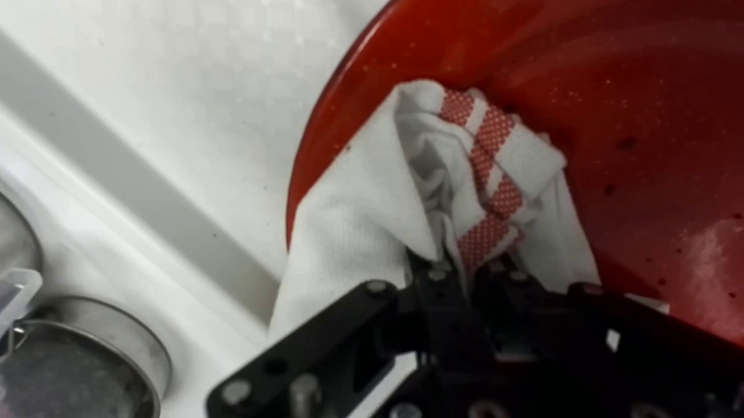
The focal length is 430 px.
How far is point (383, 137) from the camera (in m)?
0.140
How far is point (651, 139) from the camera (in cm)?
15.5
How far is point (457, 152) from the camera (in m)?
0.145
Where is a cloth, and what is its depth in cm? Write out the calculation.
Pixel: (443, 182)
Endpoints: (296, 218), (562, 173)
Size in the image = sqrt((562 - 296)^2 + (218 - 173)^2) = 270 px
Physical size: about 9.6 cm
Distance from the camera = focal length * physical size / size in the image = 430 * 9.6 / 270 = 15.3 cm
